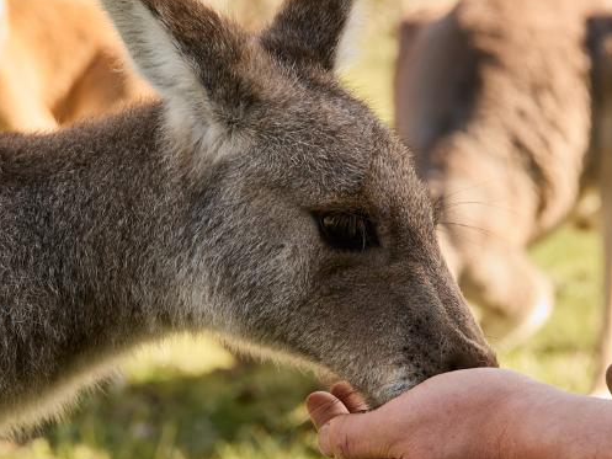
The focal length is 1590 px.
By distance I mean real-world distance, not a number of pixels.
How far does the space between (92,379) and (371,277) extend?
585 millimetres

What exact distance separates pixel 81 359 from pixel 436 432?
42.7 inches

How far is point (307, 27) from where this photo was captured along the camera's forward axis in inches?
131

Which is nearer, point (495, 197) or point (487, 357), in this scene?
point (487, 357)

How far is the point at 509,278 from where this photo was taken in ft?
19.5

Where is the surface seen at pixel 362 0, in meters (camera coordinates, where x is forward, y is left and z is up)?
(3.46, -0.12, 0.50)

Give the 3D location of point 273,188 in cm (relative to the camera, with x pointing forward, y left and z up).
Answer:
(298, 6, 8)

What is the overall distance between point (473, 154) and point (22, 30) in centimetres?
320

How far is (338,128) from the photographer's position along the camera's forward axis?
9.89ft

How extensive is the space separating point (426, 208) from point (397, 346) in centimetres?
34

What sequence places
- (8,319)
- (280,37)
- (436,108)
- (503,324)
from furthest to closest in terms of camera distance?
(436,108)
(503,324)
(280,37)
(8,319)

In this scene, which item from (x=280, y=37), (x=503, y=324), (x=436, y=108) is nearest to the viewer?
(x=280, y=37)

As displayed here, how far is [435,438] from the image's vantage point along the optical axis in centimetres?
205

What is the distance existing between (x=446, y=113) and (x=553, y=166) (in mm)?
530

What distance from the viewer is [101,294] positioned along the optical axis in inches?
116

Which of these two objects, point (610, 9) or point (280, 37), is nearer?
point (280, 37)

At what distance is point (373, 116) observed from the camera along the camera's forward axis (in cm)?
313

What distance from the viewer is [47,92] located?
8.73m

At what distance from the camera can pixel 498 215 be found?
6.59 metres

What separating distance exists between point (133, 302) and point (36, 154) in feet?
1.14

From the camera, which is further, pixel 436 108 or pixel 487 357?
pixel 436 108

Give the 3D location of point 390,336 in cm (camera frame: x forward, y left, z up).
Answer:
(285, -15, -19)

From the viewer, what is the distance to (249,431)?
6.19m
